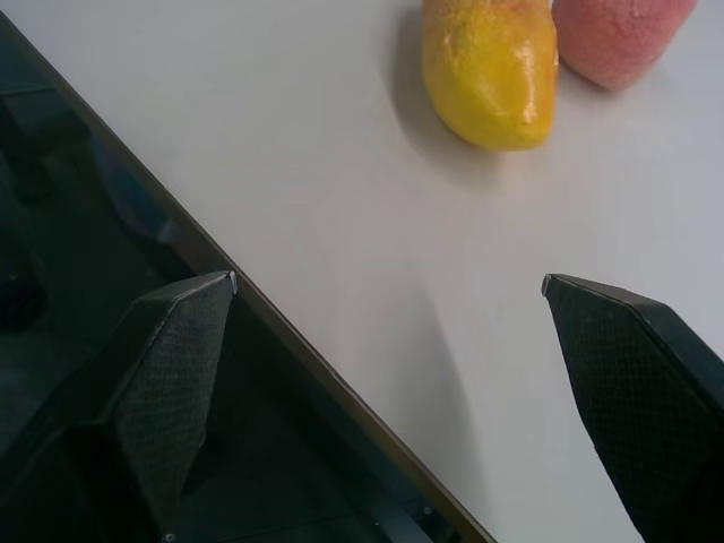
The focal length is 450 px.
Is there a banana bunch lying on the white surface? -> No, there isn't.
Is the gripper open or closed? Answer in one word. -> Open
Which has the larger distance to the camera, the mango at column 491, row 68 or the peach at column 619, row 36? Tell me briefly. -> Looks like the peach.
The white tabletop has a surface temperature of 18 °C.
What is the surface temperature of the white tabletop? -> 18 °C
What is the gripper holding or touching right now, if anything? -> The gripper isn't holding or touching anything.
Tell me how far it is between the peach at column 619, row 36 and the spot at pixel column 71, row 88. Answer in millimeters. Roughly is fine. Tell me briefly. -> Around 227 mm, point to point.
